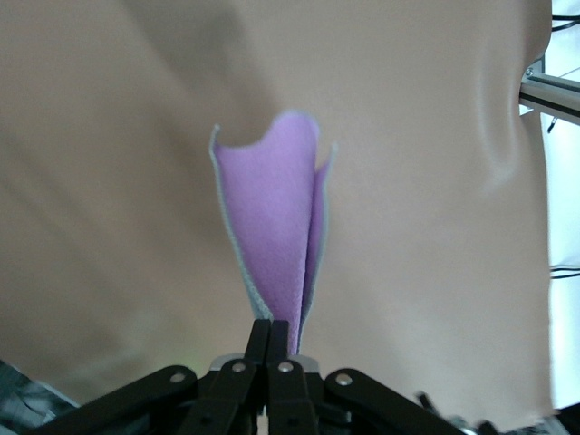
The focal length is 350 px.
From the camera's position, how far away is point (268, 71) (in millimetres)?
519

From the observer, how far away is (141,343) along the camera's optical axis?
2.524 ft

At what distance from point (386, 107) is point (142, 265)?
1.719ft

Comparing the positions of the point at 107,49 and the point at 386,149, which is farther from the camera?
the point at 386,149

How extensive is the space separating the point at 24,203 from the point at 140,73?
29.9 centimetres

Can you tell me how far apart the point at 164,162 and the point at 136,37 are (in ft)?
0.60

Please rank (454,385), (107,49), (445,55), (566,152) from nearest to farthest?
(107,49), (445,55), (566,152), (454,385)

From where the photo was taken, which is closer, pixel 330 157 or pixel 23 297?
pixel 330 157

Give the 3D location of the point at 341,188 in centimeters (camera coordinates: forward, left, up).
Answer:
(63.6, -8.7, 5.9)

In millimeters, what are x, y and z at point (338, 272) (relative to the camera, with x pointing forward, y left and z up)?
(736, -95, -107)

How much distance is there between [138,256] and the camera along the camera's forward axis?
0.66 meters

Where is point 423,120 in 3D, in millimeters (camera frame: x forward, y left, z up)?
(590, -220, 169)

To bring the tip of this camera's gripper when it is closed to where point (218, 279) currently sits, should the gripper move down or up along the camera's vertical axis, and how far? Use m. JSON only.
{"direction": "down", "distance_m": 0.055}

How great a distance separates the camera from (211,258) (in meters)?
0.68

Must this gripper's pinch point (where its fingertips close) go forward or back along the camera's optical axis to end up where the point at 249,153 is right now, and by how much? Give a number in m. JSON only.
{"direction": "forward", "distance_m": 0.059}

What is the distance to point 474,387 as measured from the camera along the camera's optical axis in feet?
3.42

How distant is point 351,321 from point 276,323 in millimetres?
700

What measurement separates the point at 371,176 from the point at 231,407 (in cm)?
57.6

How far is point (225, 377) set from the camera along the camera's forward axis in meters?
0.11

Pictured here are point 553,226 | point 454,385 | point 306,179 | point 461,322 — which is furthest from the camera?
point 454,385

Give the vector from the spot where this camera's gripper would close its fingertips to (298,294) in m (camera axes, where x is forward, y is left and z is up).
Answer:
(0.015, -0.013, 0.025)

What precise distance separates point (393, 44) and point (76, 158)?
1.703 ft

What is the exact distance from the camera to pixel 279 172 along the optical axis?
8.46 inches

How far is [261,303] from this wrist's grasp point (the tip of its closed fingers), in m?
0.03

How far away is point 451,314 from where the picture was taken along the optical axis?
852 mm

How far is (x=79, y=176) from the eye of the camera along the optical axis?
22.17 inches

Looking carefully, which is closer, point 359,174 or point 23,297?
point 359,174
